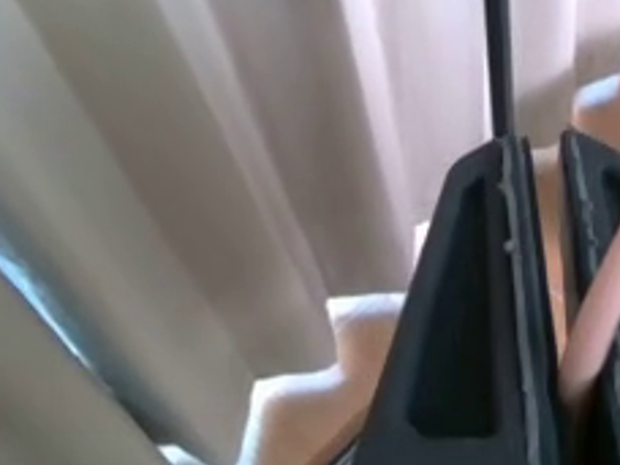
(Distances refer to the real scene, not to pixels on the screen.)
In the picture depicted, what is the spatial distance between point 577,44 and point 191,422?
32.06 inches

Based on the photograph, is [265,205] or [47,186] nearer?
[47,186]

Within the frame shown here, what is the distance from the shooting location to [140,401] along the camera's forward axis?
1.06 metres

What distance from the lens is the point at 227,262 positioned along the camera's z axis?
42.62 inches

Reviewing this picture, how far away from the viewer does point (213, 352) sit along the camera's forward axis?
117.5 cm

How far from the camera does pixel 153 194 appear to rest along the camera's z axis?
97.1cm

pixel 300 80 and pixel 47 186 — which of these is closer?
pixel 47 186

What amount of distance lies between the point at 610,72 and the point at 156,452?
98.8cm

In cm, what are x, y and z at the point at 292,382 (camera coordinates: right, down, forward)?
(-2.0, 21.9, 135.2)

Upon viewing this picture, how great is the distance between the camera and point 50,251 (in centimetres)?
85.3

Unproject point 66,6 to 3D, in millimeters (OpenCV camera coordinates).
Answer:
(-193, -185, 765)

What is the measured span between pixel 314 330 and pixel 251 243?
0.24 metres

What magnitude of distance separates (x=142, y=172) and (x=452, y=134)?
50.8 centimetres

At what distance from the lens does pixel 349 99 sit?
3.403ft

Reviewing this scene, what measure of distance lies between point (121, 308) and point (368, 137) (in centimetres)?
35.7

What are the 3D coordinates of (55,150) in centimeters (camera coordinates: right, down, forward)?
(-21.5, -7.3, 82.4)

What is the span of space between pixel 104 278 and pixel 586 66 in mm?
907

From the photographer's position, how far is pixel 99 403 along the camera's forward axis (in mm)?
994

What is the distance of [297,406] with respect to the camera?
1345 millimetres

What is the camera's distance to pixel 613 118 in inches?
60.48
